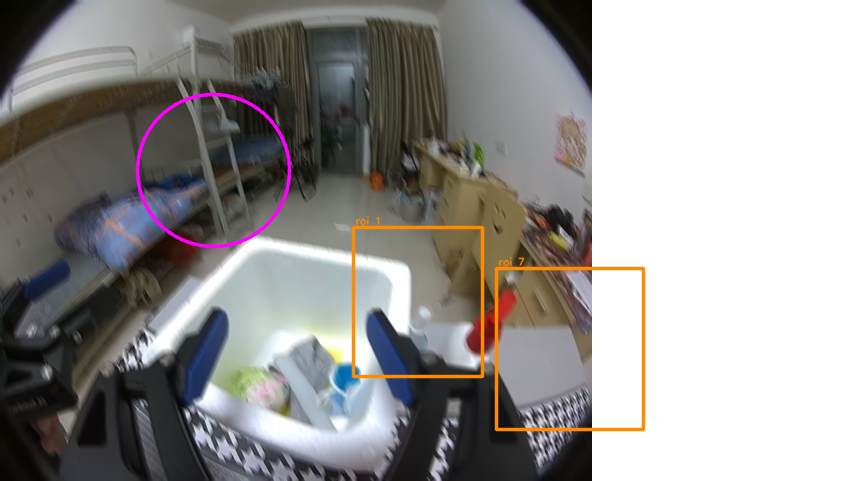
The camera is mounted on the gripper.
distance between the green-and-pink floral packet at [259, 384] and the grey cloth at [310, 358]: 0.06 m
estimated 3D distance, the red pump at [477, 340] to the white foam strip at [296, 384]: 0.16 m
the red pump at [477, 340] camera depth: 0.12 m
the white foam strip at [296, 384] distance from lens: 0.19 m
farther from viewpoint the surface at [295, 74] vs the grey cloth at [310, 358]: The surface at [295, 74]
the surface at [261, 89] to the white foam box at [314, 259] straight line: 2.75 m
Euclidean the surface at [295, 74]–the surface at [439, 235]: 3.04 m
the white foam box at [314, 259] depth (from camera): 0.22 m
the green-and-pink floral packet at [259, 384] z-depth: 0.20 m
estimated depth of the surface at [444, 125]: 2.42 m
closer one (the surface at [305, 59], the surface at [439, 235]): The surface at [439, 235]
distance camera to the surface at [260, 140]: 3.11 m
